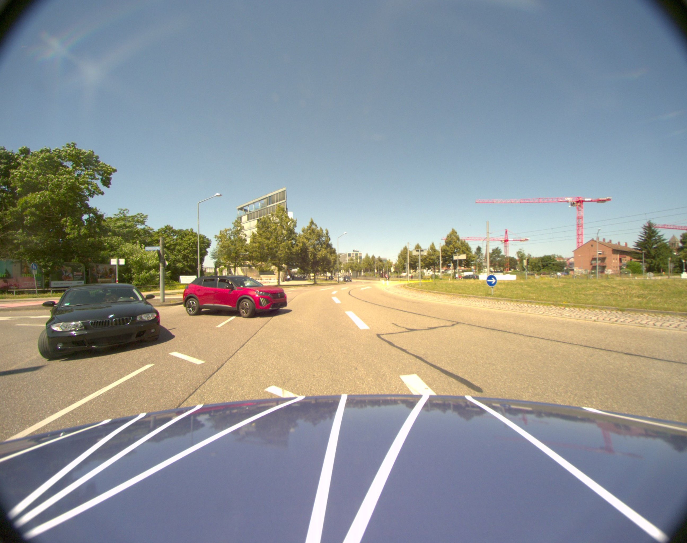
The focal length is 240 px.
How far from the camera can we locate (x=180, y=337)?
6.67m

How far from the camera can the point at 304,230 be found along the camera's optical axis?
150ft

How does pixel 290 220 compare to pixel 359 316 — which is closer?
pixel 359 316

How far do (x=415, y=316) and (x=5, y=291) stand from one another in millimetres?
34720

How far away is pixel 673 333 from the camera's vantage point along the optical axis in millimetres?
5554

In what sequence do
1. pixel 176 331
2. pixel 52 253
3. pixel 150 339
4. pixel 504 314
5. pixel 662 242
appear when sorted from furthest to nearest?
1. pixel 662 242
2. pixel 52 253
3. pixel 504 314
4. pixel 176 331
5. pixel 150 339

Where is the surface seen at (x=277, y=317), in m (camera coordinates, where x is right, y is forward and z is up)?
(-2.53, 9.10, -1.64)

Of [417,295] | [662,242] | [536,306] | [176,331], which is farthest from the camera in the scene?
[662,242]

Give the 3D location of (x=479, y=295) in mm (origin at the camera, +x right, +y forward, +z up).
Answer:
(7160, 12802, -1109)

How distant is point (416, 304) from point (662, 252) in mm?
121417

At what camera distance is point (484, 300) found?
1134 centimetres

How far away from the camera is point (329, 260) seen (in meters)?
43.8

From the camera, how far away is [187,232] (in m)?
77.6

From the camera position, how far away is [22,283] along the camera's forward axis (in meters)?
22.1

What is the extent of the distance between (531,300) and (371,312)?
6.76 metres

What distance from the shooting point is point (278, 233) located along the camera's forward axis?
36298 millimetres

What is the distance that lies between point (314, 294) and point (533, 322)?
554 inches

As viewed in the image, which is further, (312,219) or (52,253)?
(312,219)

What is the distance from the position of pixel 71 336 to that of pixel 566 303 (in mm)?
14307

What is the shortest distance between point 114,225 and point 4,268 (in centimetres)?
2586

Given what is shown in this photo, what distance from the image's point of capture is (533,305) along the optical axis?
9.45 m

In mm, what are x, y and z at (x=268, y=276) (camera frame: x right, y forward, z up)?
(-20439, 64926, -492)

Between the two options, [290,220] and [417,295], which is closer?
[417,295]
